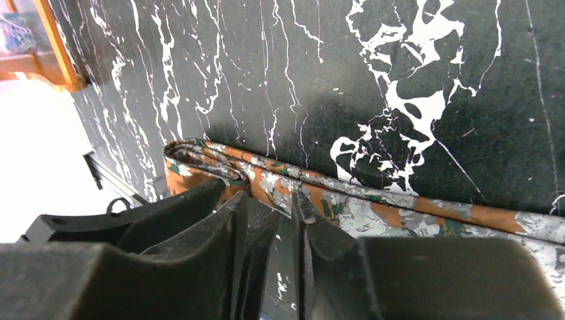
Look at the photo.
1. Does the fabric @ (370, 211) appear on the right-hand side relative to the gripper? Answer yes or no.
Yes.
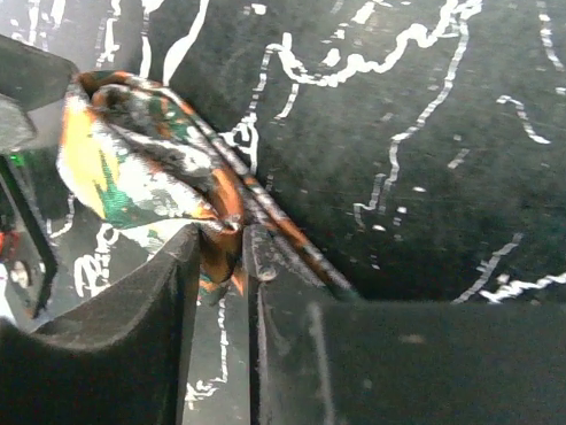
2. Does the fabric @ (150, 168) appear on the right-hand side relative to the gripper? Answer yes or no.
No.
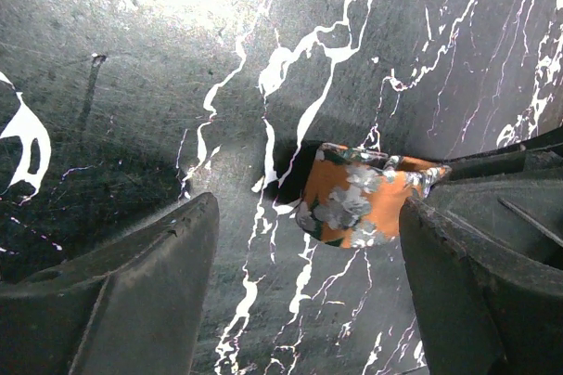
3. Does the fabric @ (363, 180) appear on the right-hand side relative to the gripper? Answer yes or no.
Yes.
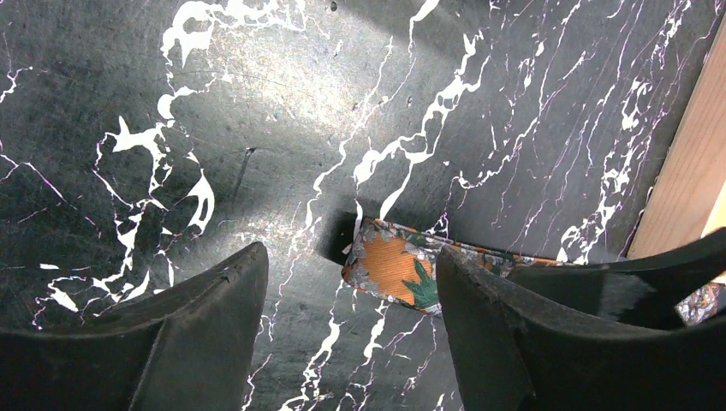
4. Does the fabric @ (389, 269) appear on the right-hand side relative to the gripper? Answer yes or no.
Yes.
